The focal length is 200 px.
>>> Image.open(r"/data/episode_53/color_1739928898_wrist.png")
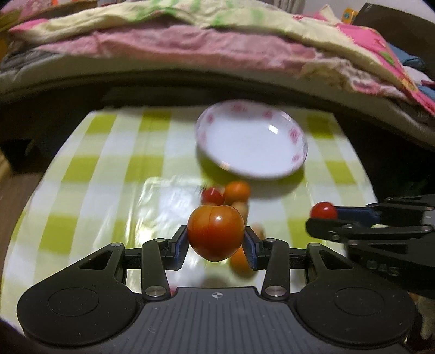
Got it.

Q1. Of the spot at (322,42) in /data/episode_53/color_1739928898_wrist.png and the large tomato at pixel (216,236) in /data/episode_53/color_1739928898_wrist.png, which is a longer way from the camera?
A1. The spot at (322,42) in /data/episode_53/color_1739928898_wrist.png.

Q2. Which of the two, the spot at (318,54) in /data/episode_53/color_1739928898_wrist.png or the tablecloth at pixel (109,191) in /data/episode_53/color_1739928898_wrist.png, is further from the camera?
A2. The spot at (318,54) in /data/episode_53/color_1739928898_wrist.png.

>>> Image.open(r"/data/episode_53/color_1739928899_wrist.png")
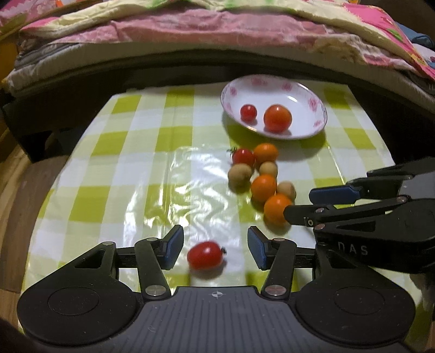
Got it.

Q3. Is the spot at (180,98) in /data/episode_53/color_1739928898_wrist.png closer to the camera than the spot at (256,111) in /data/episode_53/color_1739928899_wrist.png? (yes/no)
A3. No.

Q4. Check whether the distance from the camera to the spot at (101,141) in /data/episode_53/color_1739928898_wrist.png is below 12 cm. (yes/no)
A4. No.

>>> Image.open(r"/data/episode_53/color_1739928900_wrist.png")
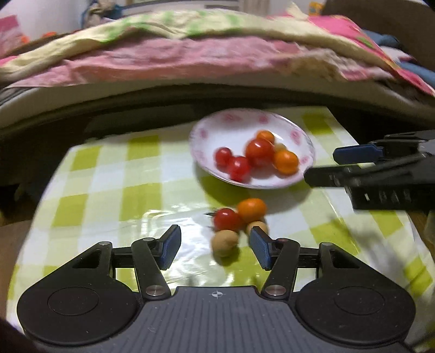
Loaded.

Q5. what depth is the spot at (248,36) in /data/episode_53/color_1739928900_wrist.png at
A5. 30.0 cm.

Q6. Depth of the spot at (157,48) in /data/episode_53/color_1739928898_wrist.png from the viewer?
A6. 28.5 cm.

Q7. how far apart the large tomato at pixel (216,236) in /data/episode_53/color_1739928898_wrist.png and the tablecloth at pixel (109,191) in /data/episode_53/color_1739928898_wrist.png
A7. 19.2 cm.

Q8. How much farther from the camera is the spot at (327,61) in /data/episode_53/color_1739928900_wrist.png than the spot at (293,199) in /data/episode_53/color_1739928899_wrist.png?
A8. 6.4 cm.

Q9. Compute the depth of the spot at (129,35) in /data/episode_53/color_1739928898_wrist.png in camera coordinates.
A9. 28.3 cm.

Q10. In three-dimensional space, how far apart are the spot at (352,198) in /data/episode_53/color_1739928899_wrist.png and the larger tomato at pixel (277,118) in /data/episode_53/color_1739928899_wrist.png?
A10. 16.0 cm.

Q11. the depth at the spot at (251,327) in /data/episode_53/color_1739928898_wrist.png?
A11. 4.5 cm.

